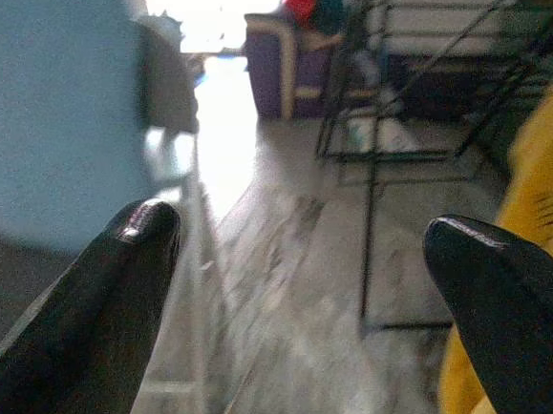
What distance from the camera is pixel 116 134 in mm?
608

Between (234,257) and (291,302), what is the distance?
0.774ft

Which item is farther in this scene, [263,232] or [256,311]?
[263,232]

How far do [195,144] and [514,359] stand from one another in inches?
24.15

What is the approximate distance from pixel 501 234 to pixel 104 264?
0.079 m

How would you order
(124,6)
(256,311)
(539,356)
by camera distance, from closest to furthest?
(539,356) → (124,6) → (256,311)

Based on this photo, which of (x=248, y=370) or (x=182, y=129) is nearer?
(x=182, y=129)

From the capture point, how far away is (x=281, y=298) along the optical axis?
106.1 cm

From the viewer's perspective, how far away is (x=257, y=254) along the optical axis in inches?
46.56

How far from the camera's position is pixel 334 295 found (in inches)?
42.04

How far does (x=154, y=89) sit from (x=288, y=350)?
665 mm

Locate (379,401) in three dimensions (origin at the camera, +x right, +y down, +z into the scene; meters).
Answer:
(0.227, 0.428, 0.858)

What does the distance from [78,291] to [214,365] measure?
0.928 metres

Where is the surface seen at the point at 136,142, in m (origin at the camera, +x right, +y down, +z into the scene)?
(-0.223, -0.103, 0.617)

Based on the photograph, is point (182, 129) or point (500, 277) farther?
point (182, 129)

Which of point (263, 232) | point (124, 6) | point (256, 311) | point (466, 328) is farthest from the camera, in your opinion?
point (263, 232)

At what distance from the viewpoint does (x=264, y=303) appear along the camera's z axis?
3.426ft

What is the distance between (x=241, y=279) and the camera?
111.0 cm

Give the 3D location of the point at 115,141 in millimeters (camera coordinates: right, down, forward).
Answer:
(-255, -104, 615)

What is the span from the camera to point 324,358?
0.929 metres

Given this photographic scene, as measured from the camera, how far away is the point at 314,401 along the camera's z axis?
33.59 inches

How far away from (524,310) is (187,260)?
0.651 m

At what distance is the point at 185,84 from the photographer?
61.6 centimetres
